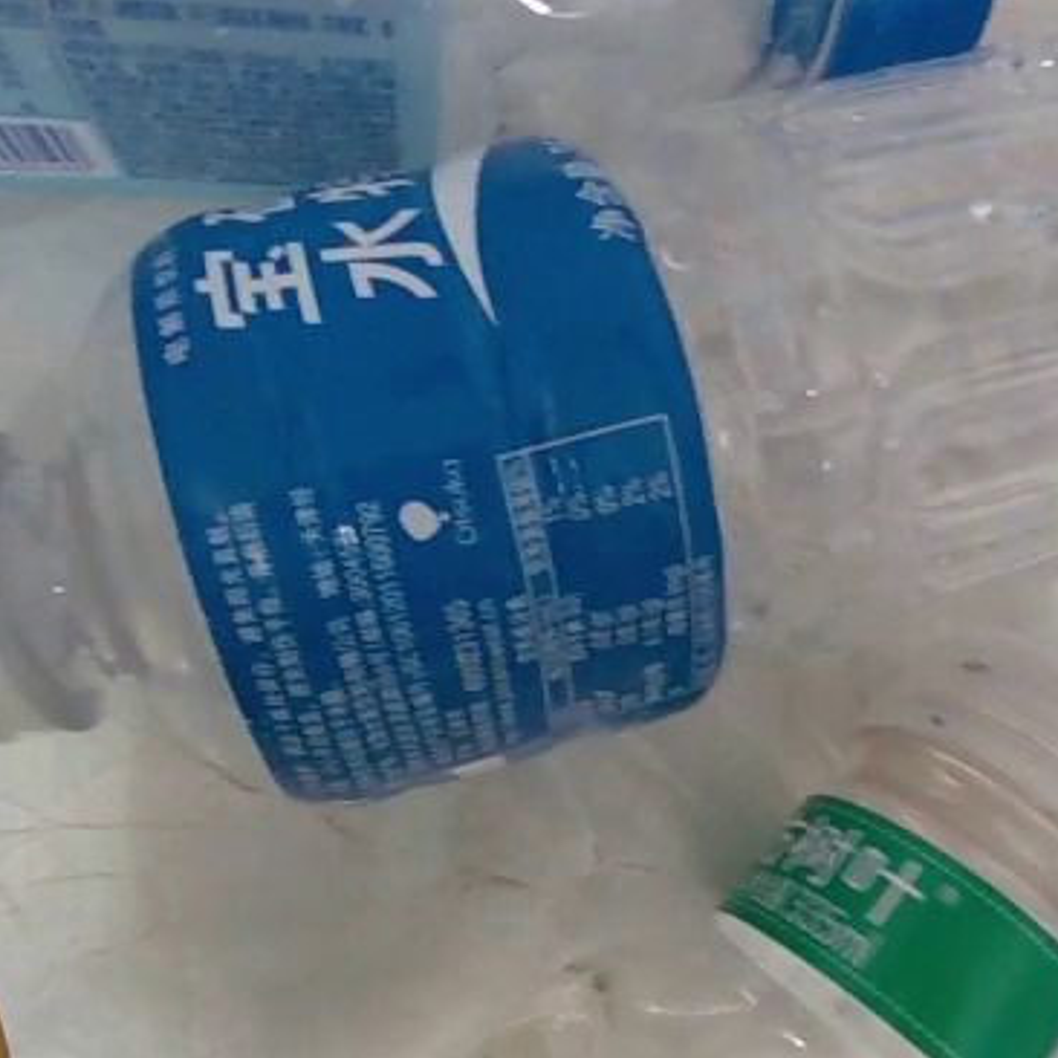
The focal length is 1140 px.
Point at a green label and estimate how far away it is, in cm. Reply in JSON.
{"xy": [900, 923], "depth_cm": 12.3}
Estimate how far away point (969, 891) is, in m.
0.12
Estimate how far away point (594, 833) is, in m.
0.16
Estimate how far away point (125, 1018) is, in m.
0.15
